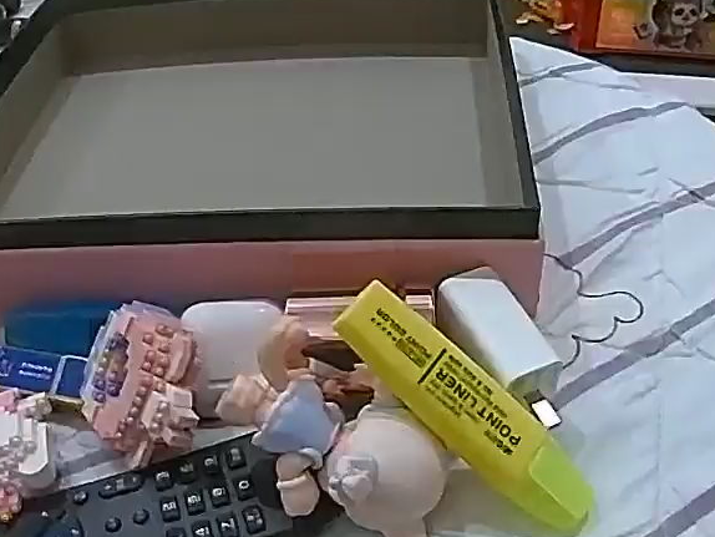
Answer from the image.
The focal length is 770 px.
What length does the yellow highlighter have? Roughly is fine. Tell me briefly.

around 10 centimetres

